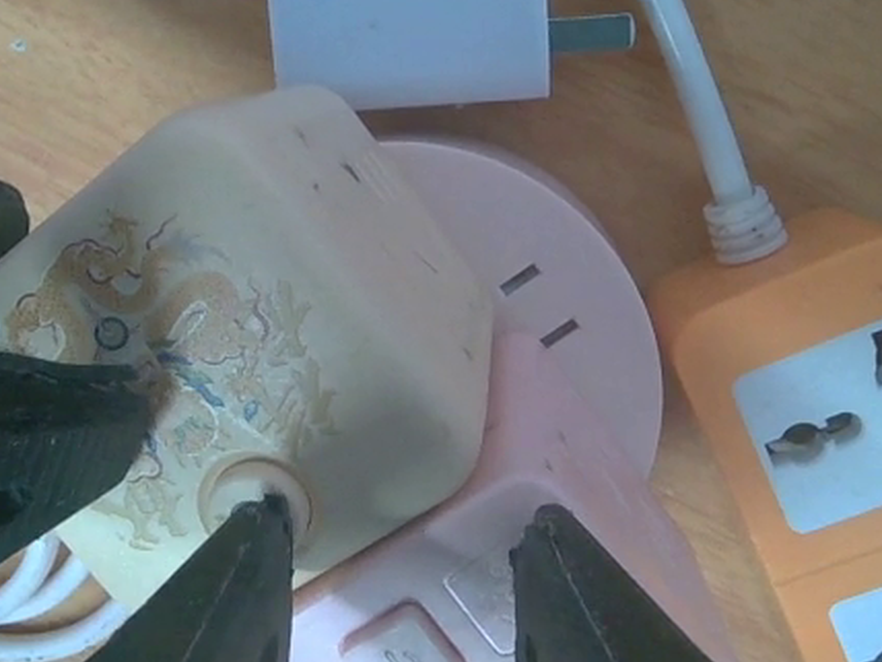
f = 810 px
Moving the pink power strip at 582,370 which way, right or left, would make it less off-centre in the picture?
=> left
Held up as a printed transparency and seen from its printed side, which side of the pink power strip at 582,370 would the orange power strip at 860,475 be on, right or left?
=> right
Trimming one side off the image so that the orange power strip at 860,475 is cut out, which side goes, the left or right?
=> right
For a loop over y counting up from 0 in top-left-origin pixel coordinates, which is reached first, the pink power strip at 582,370 or the orange power strip at 860,475?
=> the pink power strip
In a top-to-bottom list of what's in the photo, would the orange power strip at 860,475 be placed ahead of the pink power strip at 582,370?
=> no
